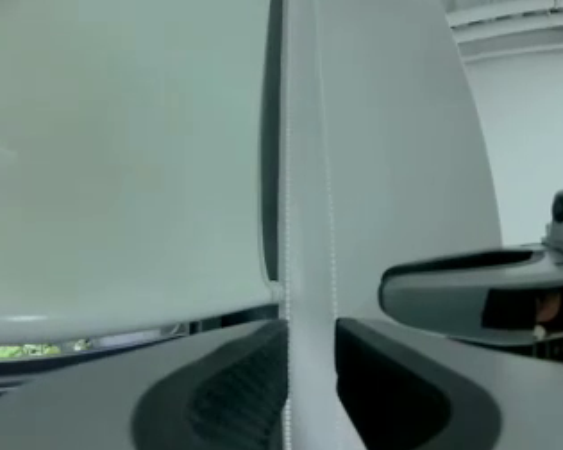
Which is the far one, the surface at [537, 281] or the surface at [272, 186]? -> The surface at [272, 186].
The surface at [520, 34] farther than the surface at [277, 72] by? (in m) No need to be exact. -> Around 0.78 meters.
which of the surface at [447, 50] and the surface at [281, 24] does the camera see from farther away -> The surface at [281, 24].
